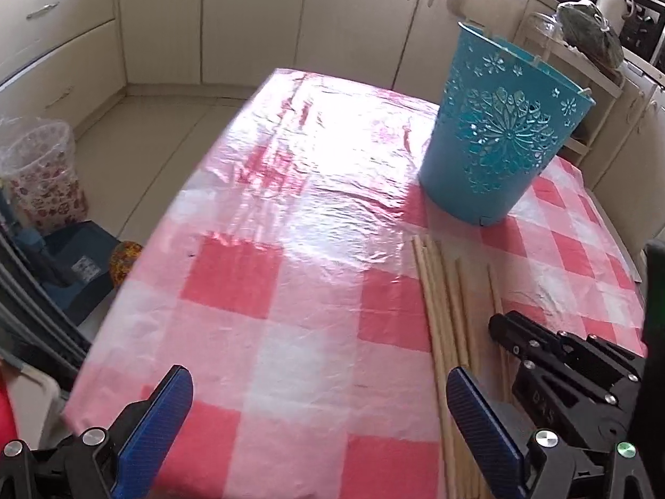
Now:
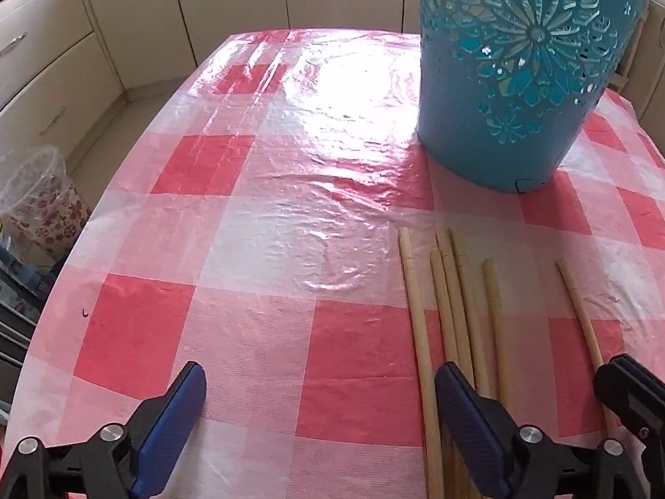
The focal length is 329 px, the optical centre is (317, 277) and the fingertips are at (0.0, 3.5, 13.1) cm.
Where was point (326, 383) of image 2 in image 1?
[373, 311]
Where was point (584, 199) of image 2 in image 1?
[525, 234]
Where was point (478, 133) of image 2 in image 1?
[461, 184]
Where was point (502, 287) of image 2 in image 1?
[468, 276]
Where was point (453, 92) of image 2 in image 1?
[450, 157]
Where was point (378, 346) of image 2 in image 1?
[401, 295]
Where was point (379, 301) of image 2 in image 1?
[399, 272]
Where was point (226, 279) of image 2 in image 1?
[305, 246]
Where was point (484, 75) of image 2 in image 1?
[472, 152]
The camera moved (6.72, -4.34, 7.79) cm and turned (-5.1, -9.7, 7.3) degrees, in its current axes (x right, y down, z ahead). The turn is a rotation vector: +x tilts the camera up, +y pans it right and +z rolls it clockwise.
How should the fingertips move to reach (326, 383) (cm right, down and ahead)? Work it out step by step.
Same point in image 1: (373, 311)
Lens distortion: small
Without the rotation = (373, 311) rotated by (5.1, 9.7, -7.3) degrees = (434, 271)
Disparity in y = 271 - 383 = -112 px
Pixels from centre = 271 - 277 = -6 px
Depth = (focal length * move down - pixels from centre * move ahead) / disparity = (329 * (-4.34) - (-6) * 7.79) / (-112) = (-1427.86 - (-46.74)) / (-112) = -1381.12 / (-112) = 12.3 cm
Right of the camera = (x - centre x) * depth / focal length = (326 - 317) * 12.3 / 329 = 0.3 cm
Down from the camera = (y - centre y) * depth / focal length = (383 - 277) * 12.3 / 329 = 4.0 cm
Offset = (right, down, depth) - fingertips = (0.3, 4.0, 12.3) - (0.0, 3.5, 13.1) = (0.3, 0.5, -0.8) cm
Between the fingers? yes
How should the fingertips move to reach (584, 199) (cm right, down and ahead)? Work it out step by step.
Same point in image 1: (525, 234)
Lens distortion: too large to triangulate
Depth by eye ≈ 16.2 cm
Right of the camera ≈ 18.1 cm
Down from the camera ≈ -5.3 cm
Offset = (right, down, depth) - fingertips = (18.1, -5.3, 16.2) - (0.0, 3.5, 13.1) = (18.1, -8.8, 3.1) cm
Between the fingers? no
